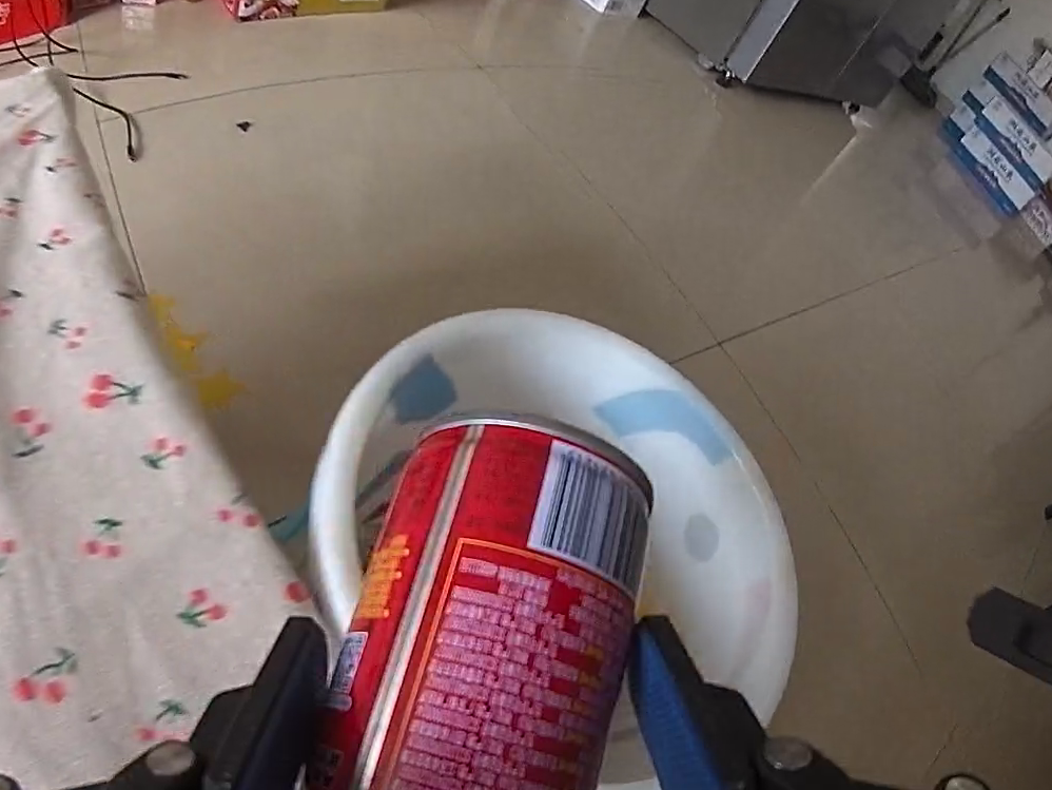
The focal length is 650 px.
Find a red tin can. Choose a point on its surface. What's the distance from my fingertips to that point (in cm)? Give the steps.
Where the fingertips would meet: at (473, 637), depth ≈ 13.1 cm
Red tin can: at (481, 659), depth ≈ 9.0 cm
Forward = object depth − fingertip depth = 9.0 − 13.1 = -4.1 cm
Right of the fingertips ≈ 0.1 cm
Down from the fingertips ≈ -0.7 cm
Straight-line distance = √(forward² + right² + down²) = √((-4.1)² + 0.1² + (-0.7)²) = 4.2 cm
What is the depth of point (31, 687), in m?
0.129
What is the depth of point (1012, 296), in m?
1.356
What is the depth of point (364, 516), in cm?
19.2
